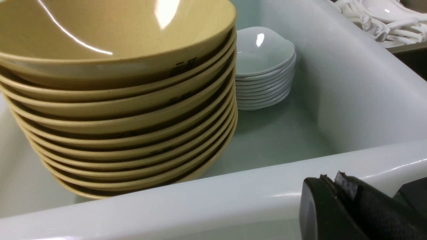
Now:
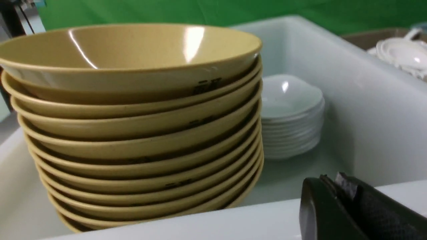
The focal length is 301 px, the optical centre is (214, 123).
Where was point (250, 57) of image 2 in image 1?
[224, 33]
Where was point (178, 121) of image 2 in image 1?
[159, 100]
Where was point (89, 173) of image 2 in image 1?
[80, 146]
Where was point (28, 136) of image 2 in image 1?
[17, 114]
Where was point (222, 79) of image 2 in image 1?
[198, 58]
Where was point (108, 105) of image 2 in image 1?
[93, 89]
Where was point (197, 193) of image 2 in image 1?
[178, 156]
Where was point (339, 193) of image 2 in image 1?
on the gripper
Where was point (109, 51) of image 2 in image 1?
[81, 12]
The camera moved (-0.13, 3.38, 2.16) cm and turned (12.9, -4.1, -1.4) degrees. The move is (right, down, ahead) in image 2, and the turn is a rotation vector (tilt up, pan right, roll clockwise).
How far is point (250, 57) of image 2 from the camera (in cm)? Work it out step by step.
Match in image 1: (224, 33)
Lens distortion: small
Corrected for the turn = (224, 33) rotated by (-12.9, 4.1, 1.4) degrees = (246, 104)
Disparity in y = 104 - 57 = 47 px
Pixels from centre = 104 - 123 = -19 px
Depth = (focal length × move down - pixels from centre × move ahead) / disparity = (301 × 3.38 - (-19) × 2.16) / 47 = (1017.38 - (-41.04)) / 47 = 1058.42 / 47 = 22.5 cm
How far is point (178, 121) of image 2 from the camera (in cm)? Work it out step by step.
Match in image 1: (159, 100)
Lens distortion: small
Corrected for the turn = (159, 100) rotated by (-12.9, 4.1, 1.4) degrees = (180, 167)
Disparity in y = 167 - 121 = 46 px
Pixels from centre = 167 - 123 = 44 px
Depth = (focal length × move down - pixels from centre × move ahead) / disparity = (301 × 3.38 - 44 × 2.16) / 46 = (1017.38 - 95.04) / 46 = 922.34 / 46 = 20.1 cm
